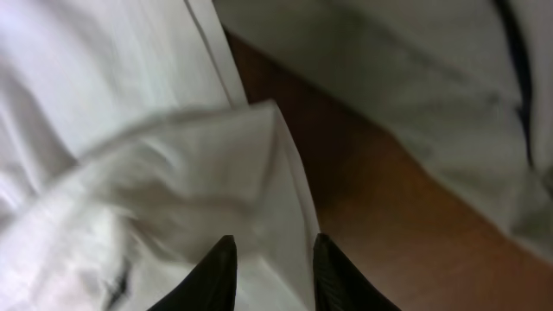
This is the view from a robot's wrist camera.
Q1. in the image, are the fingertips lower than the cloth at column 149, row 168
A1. Yep.

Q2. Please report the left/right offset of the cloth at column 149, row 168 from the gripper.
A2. Left 64 millimetres.

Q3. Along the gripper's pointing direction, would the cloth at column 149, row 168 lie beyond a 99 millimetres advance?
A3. Nope.

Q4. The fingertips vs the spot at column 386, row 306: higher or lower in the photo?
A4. Higher.

